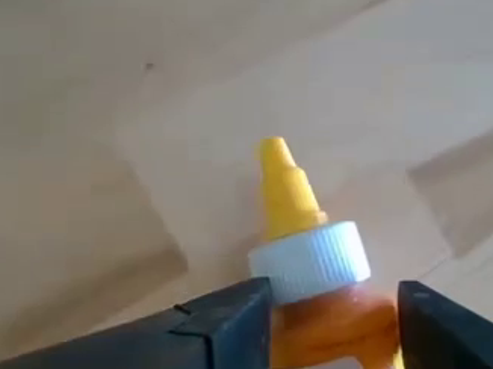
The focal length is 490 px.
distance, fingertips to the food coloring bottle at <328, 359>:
14 millimeters
